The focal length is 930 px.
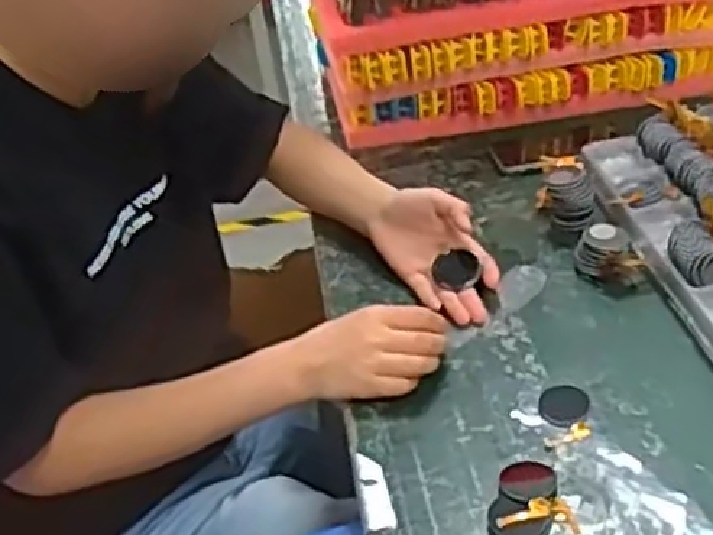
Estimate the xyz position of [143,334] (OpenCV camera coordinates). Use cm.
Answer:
(-19.4, 6.2, 91.8)

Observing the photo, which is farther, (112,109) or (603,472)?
(112,109)

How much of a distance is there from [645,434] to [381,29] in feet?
1.881

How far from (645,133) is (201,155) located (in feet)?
1.547

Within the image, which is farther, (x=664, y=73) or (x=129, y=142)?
(x=664, y=73)

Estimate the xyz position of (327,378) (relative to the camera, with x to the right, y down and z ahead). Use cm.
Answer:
(-2.0, 8.7, 75.3)

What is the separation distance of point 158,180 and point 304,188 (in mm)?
157

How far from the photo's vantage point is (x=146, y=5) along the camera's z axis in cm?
70.1

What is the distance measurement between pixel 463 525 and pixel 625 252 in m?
0.329

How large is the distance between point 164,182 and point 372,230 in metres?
0.203

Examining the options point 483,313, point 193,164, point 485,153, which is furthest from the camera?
point 485,153

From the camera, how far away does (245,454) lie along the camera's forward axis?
3.361 feet

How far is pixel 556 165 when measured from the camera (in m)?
0.932

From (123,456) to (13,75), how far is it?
303 millimetres

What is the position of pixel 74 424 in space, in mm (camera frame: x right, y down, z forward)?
(-209, 118, 757)

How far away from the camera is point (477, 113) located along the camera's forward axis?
3.669ft

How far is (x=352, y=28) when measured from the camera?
3.444ft

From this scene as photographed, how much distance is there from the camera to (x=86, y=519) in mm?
928

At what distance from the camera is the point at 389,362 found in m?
0.739

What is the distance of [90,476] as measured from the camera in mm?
774

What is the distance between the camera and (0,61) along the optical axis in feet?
2.408

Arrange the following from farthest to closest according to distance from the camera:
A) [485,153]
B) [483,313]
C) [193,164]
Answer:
[485,153] > [193,164] > [483,313]

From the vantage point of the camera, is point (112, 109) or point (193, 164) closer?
point (112, 109)
